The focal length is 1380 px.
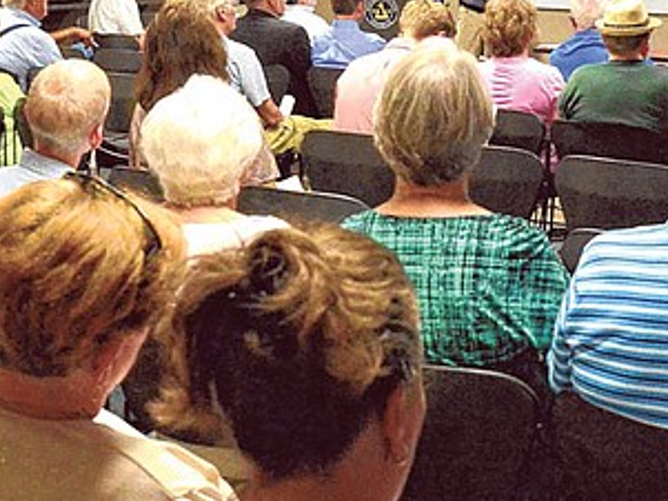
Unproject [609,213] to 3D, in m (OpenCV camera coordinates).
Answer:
(0.94, -0.13, 4.69)

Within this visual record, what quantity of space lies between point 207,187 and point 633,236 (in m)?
1.03

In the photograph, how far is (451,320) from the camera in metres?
2.62

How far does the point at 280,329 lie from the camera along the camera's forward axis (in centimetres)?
125

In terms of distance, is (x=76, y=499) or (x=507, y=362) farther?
(x=507, y=362)

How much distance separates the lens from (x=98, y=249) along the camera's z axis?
1691mm

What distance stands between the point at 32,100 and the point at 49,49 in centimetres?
380

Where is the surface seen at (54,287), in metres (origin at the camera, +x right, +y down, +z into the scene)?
(-0.33, 0.04, 1.67)

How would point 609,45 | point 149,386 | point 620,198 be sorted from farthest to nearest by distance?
point 609,45, point 620,198, point 149,386

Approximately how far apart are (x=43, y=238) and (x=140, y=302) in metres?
0.14

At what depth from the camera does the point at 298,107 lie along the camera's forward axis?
7.79 meters

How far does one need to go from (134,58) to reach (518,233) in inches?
241

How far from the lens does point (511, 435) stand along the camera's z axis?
240 cm

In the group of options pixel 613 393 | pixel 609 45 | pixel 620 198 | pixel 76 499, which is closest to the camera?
pixel 76 499

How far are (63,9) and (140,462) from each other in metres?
10.8

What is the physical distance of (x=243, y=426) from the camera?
127 centimetres

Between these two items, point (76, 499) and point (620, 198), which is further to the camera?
point (620, 198)

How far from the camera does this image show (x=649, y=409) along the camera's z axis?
2.25 metres

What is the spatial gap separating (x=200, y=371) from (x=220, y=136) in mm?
1762

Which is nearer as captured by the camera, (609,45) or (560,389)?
(560,389)

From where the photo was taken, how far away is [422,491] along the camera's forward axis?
2544 mm

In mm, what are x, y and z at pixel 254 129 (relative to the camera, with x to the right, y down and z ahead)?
(-179, -273, 3127)

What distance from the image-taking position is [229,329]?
1.27 m
